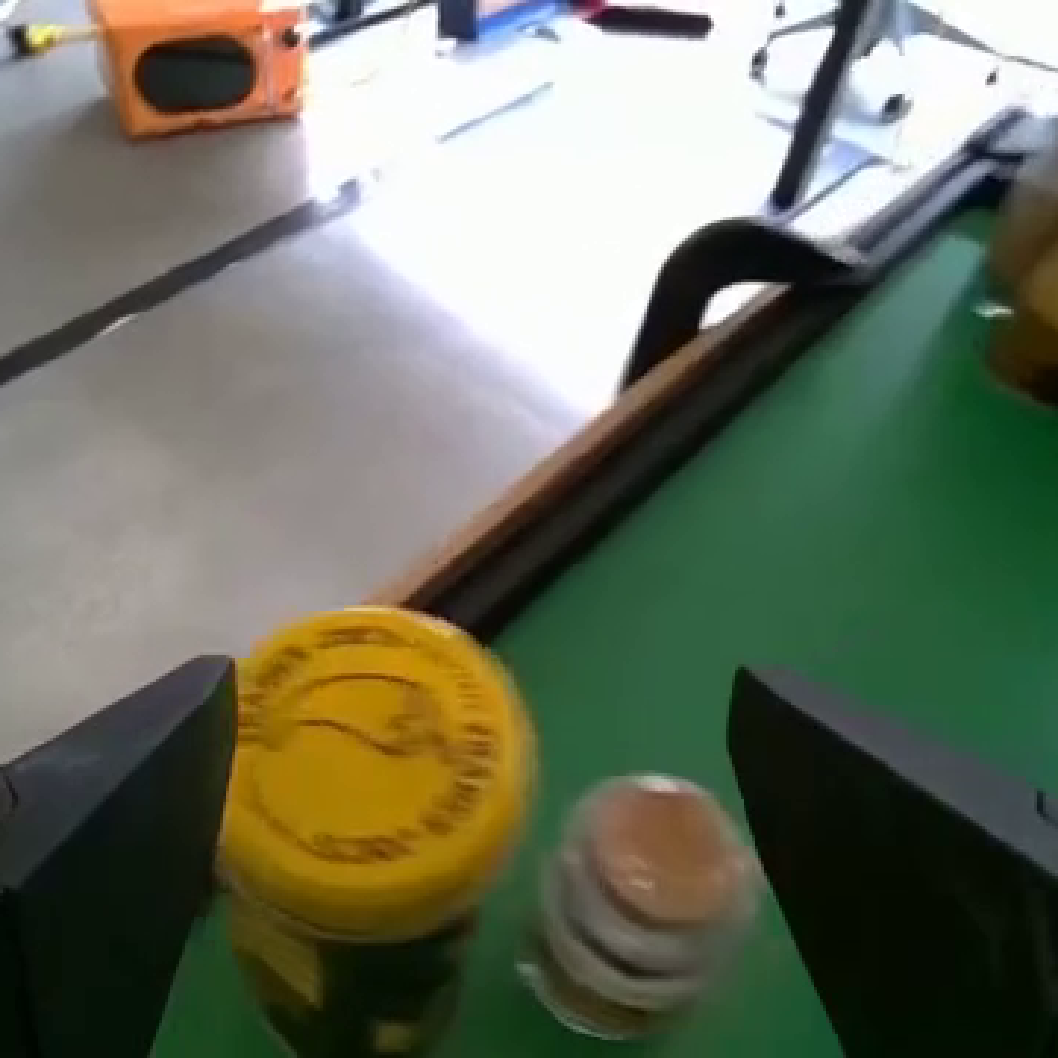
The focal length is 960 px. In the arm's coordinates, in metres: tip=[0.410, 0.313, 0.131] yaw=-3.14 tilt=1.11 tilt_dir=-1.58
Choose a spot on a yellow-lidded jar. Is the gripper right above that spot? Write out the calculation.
Yellow-lidded jar: pixel (368, 809)
Going straight down, the gripper lands at: (468, 828)
Offset right in the picture ~ -0.013 m
Offset up in the picture ~ 0.002 m
Picture right, in the arm's axes = (cos(yaw), sin(yaw)) = (cos(-3.14), sin(-3.14)) = (-1.000, -0.002)
Picture up, in the arm's axes = (-sin(yaw), cos(yaw)) = (0.002, -1.000)
Move = offset right * picture right + offset up * picture up = -0.013 * (-1.000, -0.002) + 0.002 * (0.002, -1.000) = (0.013, -0.002) m
Target = tip + move = (0.410, 0.313) + (0.013, -0.002) = (0.423, 0.311) m
Distance to move = sqrt(0.013**2 + (-0.002)**2) = 0.013 m
Lined up (within 0.02 m)? 0.013 < 0.02, so yes
